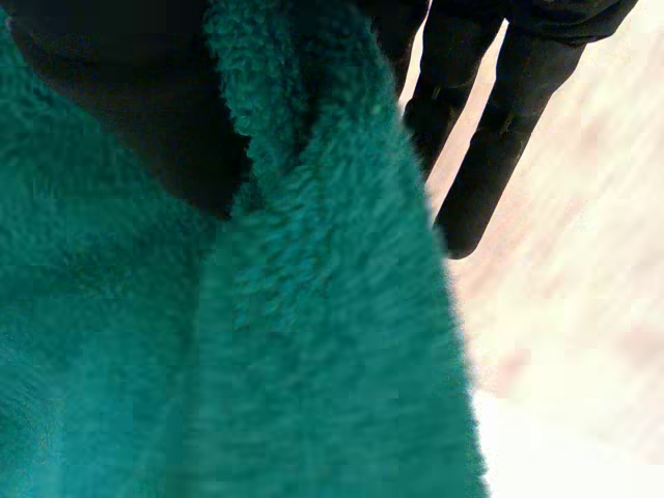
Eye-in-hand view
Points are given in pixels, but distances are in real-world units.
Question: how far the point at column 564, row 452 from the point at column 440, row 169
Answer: 38.7 cm

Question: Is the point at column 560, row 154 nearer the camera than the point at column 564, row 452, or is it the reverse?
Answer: the point at column 564, row 452

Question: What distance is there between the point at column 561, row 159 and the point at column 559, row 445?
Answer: 35.0 cm

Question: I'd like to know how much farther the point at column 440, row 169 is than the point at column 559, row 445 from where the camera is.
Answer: 14.0 cm

